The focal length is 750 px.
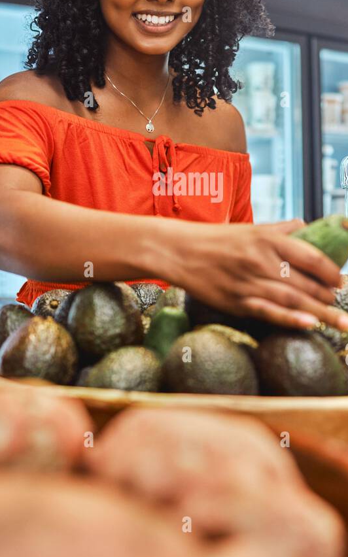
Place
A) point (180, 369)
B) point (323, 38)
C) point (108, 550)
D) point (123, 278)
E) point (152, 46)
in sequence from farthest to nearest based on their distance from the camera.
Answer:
point (323, 38), point (152, 46), point (123, 278), point (180, 369), point (108, 550)

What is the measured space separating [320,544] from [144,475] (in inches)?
2.9

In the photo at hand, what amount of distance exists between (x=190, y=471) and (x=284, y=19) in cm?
284

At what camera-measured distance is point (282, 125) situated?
3.16 meters

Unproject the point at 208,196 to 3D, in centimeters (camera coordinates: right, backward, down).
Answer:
(7, -158, -18)

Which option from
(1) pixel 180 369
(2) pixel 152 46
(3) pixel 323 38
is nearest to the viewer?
(1) pixel 180 369

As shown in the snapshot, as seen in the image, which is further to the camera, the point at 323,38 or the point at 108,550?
the point at 323,38

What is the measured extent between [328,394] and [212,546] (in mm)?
257

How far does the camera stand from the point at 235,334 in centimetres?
57

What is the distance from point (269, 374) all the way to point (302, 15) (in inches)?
106

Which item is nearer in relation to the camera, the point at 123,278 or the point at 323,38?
the point at 123,278

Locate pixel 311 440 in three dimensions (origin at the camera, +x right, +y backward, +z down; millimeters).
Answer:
(70, -390, 83)

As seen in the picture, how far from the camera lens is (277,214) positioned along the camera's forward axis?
3.21 metres

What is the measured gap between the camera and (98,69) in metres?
1.47

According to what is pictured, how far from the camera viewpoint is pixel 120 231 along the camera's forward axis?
2.11 ft

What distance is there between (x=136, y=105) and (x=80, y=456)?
1.27 meters

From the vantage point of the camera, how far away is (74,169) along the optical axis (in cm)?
140

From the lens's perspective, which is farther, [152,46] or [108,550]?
[152,46]

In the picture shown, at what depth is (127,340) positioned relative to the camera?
62cm

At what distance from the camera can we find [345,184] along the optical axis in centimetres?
121

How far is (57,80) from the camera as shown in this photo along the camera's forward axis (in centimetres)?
143

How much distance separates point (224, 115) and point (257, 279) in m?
1.25

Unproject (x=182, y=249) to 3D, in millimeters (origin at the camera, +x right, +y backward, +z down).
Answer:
(6, -580, -23)
